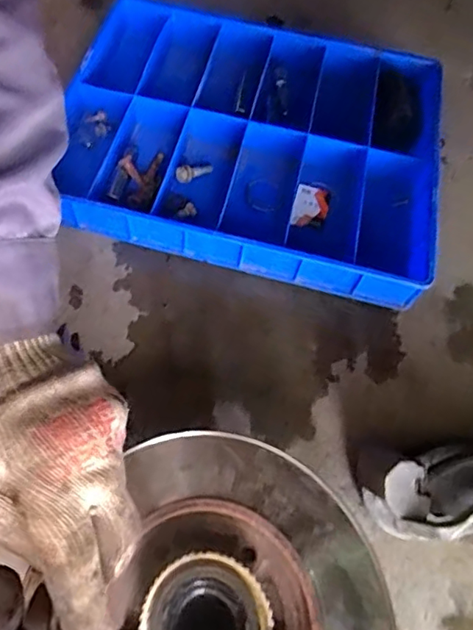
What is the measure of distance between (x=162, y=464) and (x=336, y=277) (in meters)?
0.26

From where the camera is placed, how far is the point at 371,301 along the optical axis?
590 millimetres

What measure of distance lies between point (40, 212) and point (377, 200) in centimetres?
44.0

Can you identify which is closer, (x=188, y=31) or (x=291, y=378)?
(x=291, y=378)

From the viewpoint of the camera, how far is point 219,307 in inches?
22.52

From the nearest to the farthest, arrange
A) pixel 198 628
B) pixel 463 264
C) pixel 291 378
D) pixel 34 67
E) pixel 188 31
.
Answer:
1. pixel 34 67
2. pixel 198 628
3. pixel 291 378
4. pixel 463 264
5. pixel 188 31

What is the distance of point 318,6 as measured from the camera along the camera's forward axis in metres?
0.88

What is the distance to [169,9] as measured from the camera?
0.69m

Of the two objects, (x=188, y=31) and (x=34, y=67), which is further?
(x=188, y=31)

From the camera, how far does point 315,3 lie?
879mm

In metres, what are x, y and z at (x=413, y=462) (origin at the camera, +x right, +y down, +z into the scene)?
(0.136, 0.112, 0.455)

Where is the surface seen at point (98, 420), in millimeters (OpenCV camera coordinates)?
(-70, 51, 274)

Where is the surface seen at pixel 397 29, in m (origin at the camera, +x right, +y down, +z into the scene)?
(0.275, -0.496, 0.898)

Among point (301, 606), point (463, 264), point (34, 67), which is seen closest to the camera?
point (34, 67)

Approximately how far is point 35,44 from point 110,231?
31.3 cm

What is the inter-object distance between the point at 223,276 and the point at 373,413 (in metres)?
0.20

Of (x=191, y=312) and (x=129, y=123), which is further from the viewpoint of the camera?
(x=129, y=123)

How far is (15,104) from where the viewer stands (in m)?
0.28

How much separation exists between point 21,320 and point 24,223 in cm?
5.5

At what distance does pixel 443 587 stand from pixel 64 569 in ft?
1.22

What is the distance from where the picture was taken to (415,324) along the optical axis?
1.960 ft

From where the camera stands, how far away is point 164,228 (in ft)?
1.83

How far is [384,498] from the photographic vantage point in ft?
1.49
